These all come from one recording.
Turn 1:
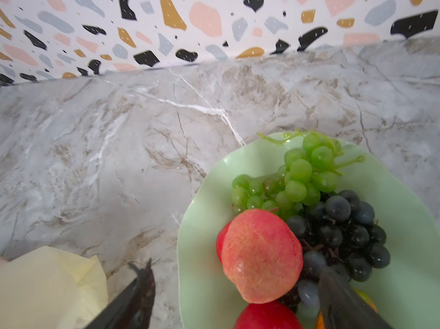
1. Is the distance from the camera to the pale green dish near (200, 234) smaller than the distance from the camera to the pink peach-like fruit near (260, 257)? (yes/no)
no
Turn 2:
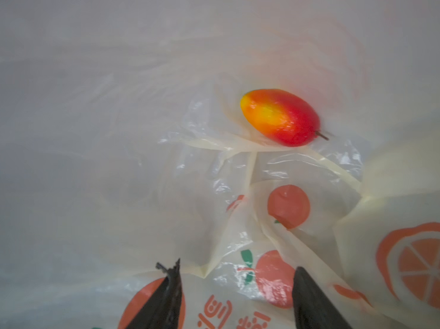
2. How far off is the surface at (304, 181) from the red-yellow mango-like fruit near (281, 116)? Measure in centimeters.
roughly 6.9 cm
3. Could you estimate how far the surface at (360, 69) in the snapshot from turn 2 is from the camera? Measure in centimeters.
roughly 23.8 cm
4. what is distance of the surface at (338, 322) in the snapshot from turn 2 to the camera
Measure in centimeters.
roughly 6.0 cm
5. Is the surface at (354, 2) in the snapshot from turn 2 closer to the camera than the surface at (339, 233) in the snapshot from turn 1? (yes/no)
no
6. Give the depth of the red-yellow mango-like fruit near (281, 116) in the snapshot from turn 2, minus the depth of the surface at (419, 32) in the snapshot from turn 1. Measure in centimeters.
-7.9 cm
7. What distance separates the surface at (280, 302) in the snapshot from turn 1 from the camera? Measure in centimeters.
roughly 16.2 cm
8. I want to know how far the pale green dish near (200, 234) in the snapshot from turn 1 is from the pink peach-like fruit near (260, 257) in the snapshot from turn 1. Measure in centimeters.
roughly 10.0 cm
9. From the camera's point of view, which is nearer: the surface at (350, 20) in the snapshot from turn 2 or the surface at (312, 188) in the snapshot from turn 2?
the surface at (312, 188) in the snapshot from turn 2
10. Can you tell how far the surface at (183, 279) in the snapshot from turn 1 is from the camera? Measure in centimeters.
roughly 18.6 cm
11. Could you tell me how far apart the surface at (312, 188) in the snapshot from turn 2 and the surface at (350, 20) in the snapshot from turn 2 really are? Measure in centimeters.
roughly 25.6 cm
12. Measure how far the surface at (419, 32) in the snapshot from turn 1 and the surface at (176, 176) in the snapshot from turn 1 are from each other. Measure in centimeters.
roughly 43.7 cm
